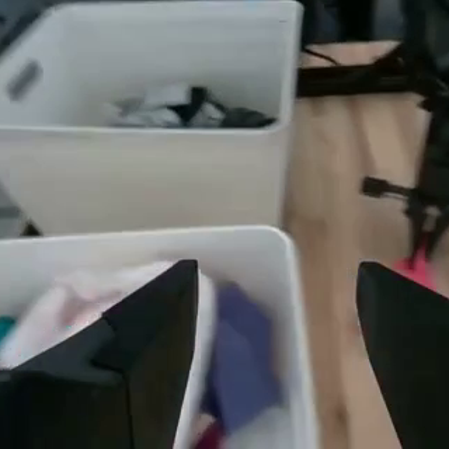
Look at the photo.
Q1. In the direction the gripper is pointing, how far off is the bin @ 52,274 (inches)? Return JSON.
A1. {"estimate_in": 9.2}

Q2. left shift needed to align gripper with the bin @ 52,274? Return JSON.
A2. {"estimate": true}

